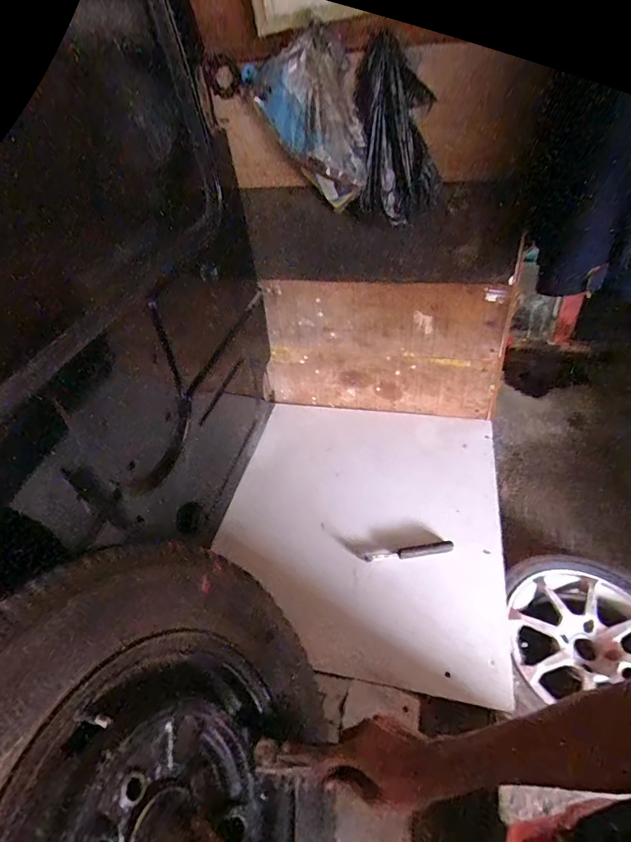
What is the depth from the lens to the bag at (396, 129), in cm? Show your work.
Edges: (387, 28), (396, 225)
Real size parallel to the image plane ~ 32.4 cm
Size in pixels = sqrt((396 - 387)**2 + (225 - 28)**2) = 197 px
Focal length ~ 440 px
Depth = focal length * real size / size in pixels = 440 * 32.4 / 197 = 72.4 cm
